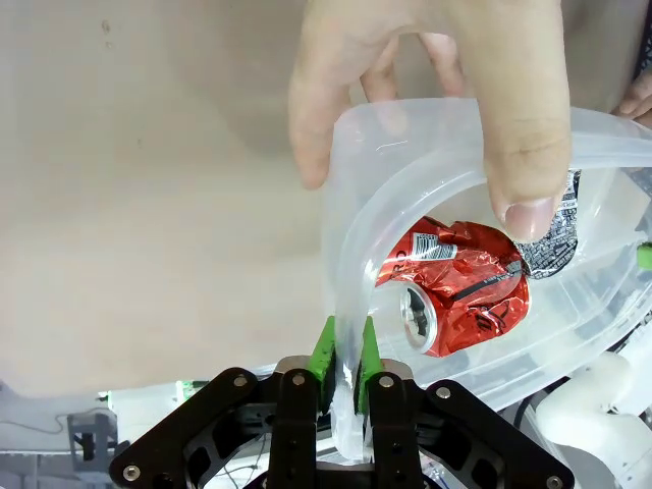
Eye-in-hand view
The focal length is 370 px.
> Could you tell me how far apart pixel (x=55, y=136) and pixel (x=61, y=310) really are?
Approximately 16.1 centimetres
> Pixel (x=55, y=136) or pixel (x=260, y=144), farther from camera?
Pixel (x=260, y=144)
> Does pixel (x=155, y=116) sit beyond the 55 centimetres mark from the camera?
No
